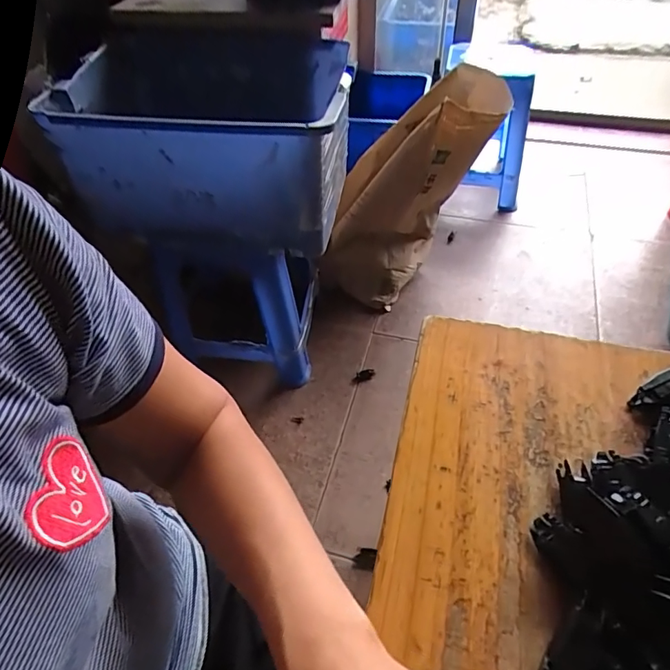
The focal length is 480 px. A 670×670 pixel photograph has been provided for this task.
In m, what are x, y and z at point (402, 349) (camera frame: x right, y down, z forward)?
(0.186, 0.039, 1.343)

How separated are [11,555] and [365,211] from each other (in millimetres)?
1294

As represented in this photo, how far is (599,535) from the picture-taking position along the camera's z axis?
0.865ft

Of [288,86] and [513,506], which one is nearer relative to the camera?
[513,506]

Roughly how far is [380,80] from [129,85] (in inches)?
41.15

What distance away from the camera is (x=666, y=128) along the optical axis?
6.599 ft

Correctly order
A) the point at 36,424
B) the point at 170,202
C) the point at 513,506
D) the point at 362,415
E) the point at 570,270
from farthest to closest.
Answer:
the point at 570,270
the point at 362,415
the point at 170,202
the point at 513,506
the point at 36,424

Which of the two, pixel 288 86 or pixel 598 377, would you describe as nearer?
pixel 598 377

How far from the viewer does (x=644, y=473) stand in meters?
0.282

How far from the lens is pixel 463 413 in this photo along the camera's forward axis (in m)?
0.338

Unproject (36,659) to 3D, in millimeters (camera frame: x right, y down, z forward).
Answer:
(-121, 131, 196)

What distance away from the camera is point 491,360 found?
1.189 feet

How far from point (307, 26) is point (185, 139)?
32.2cm

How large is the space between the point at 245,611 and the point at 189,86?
934mm

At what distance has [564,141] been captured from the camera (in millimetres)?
1941

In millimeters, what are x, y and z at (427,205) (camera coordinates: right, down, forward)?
(258, -361, 1347)

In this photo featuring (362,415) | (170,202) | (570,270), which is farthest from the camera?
(570,270)

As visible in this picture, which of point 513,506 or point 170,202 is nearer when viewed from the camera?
point 513,506

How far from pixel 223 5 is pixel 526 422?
2.947ft

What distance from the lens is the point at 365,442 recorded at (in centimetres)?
115.4

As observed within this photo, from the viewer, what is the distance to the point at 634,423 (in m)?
0.328

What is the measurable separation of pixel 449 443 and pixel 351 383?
0.981 m

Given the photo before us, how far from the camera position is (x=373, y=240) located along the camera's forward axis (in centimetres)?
140.7
